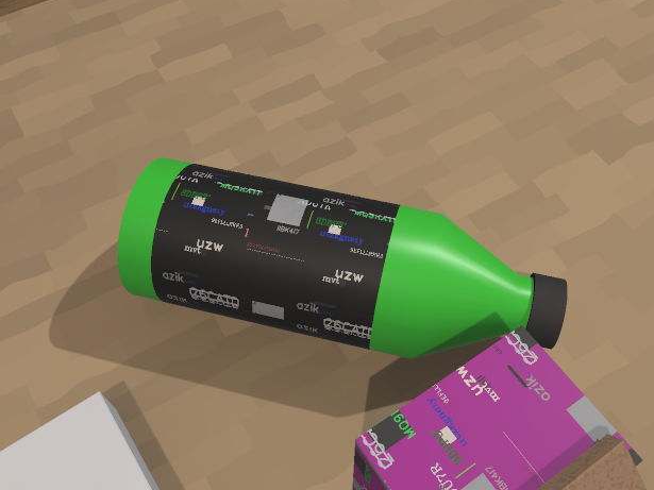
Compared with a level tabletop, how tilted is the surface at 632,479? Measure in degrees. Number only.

37

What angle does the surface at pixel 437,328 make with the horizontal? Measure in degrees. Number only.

66

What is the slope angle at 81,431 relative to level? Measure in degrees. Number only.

0

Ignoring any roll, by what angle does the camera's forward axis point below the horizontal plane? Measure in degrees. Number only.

58

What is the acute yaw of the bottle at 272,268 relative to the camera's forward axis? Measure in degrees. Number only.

74

